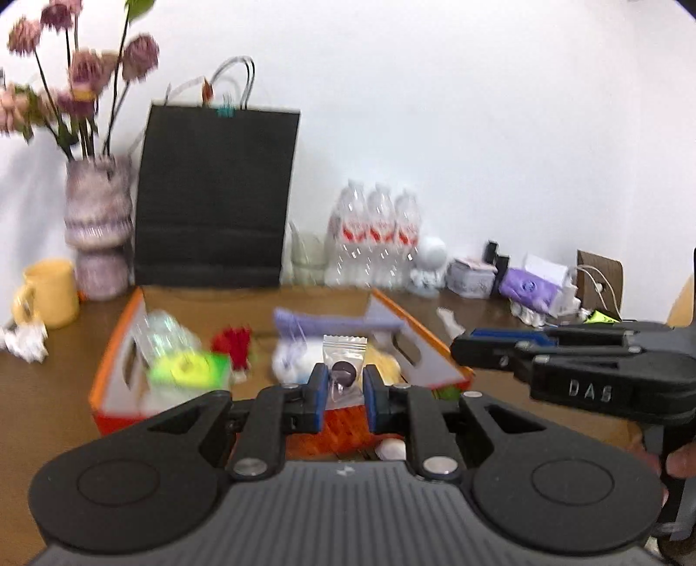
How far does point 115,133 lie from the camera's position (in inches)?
17.31

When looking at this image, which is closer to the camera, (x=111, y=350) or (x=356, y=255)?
(x=111, y=350)

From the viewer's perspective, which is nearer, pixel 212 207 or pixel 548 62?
pixel 212 207

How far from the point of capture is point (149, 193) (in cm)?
42.3

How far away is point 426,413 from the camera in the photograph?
0.083 meters

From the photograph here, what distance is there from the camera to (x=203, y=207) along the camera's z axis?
46.5 centimetres

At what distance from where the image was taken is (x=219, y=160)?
450 mm

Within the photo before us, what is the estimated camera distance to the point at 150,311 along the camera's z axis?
361 millimetres

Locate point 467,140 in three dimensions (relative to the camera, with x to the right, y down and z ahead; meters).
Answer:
(0.296, -0.373, 0.699)

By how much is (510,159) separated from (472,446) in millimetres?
900

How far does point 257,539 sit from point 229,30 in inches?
27.56

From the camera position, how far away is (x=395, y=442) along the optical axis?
0.274m

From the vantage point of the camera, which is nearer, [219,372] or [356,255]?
[219,372]

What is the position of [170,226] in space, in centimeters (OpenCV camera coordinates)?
(-27.8, -10.4, 45.4)

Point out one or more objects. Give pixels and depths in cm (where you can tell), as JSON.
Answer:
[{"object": "brown counter", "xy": [57, 392]}, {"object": "orange box", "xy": [109, 370], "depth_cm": 20.6}, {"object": "green roll", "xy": [187, 370], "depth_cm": 23.9}, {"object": "clear sweet wrapper", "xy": [344, 362]}, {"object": "purple packet", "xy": [331, 320], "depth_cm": 34.1}]

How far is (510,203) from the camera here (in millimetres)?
814

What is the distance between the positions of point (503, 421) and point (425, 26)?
815 millimetres

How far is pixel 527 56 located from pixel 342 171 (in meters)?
0.699
